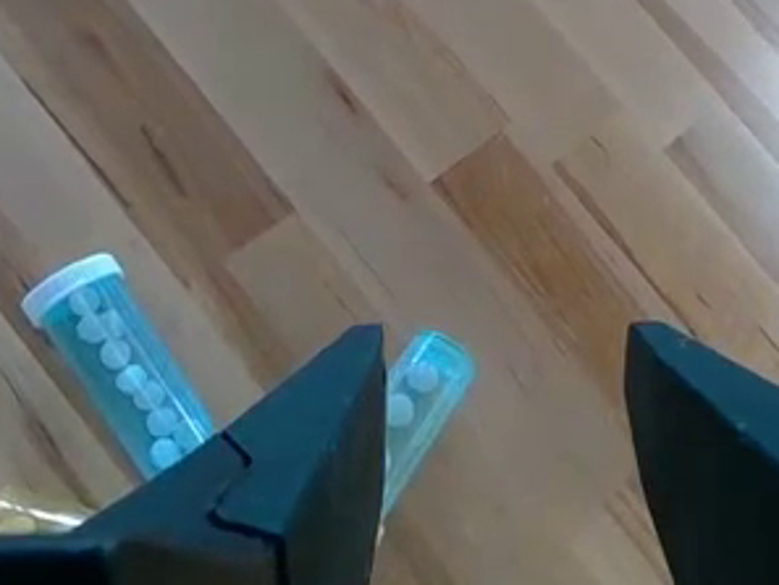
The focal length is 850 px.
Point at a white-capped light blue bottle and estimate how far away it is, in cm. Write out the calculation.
Position in the image: (82, 310)
Endpoints: (88, 387), (157, 336)
Size in pixels = √((157 − 88)² + (387 − 336)²) = 86 px
Actual size ≈ 2.3 cm
Distance from the camera = focal length × actual size / size in pixels = 850 × 2.3 / 86 = 22.7 cm
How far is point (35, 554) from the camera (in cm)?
3.5
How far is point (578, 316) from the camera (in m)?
0.297
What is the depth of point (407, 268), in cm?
28.2
